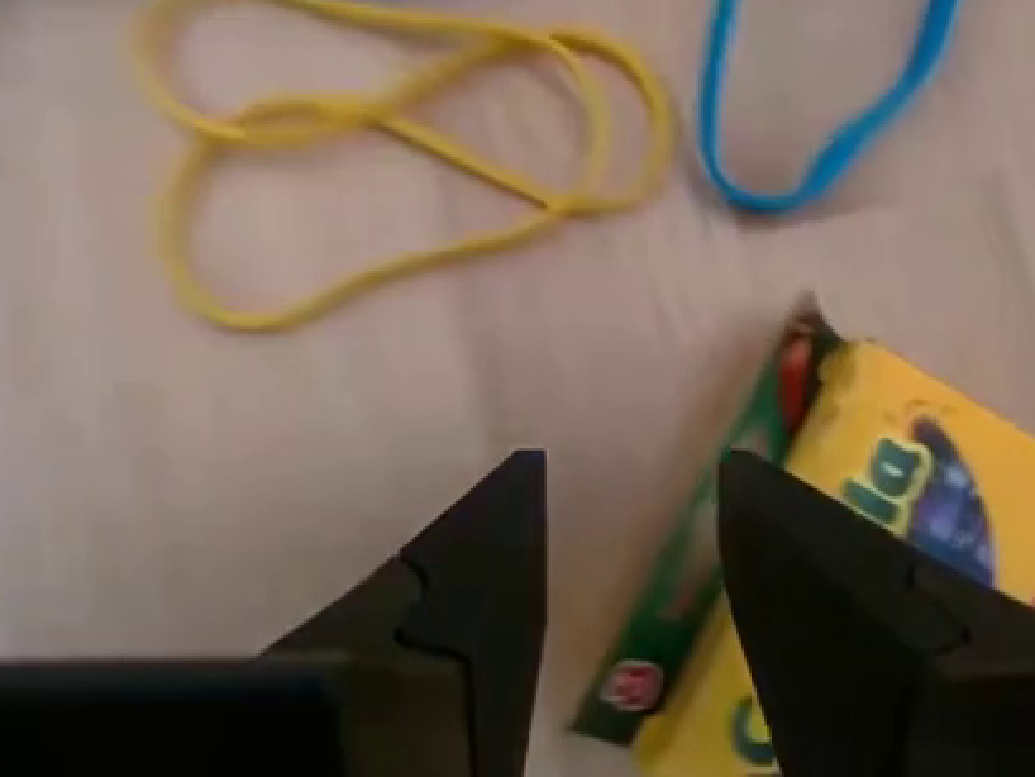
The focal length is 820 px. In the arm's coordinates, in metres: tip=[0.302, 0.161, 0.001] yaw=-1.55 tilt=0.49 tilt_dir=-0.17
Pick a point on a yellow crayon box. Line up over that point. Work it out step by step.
Yellow crayon box: at (1021, 517)
Spot straight below the gripper: (625, 482)
Gap right in the picture ≈ 0.058 m
Gap up in the picture ≈ -0.005 m
Picture right, in the arm's axes = (cos(yaw), sin(yaw)) = (cos(-1.55), sin(-1.55)) = (0.021, -1.000)
Picture up, in the arm's axes = (-sin(yaw), cos(yaw)) = (1.000, 0.021)
Move = gap right * picture right + gap up * picture up = 0.058 * (0.021, -1.000) + (-0.005) * (1.000, 0.021) = (-0.004, -0.058) m
Target = tip + move = (0.302, 0.161) + (-0.004, -0.058) = (0.298, 0.103) m
Length of the move = sqrt((-0.004)^2 + (-0.058)^2) = 0.058 m
Already lined up (within 0.02 m)? 0.058 >= 0.02, so no
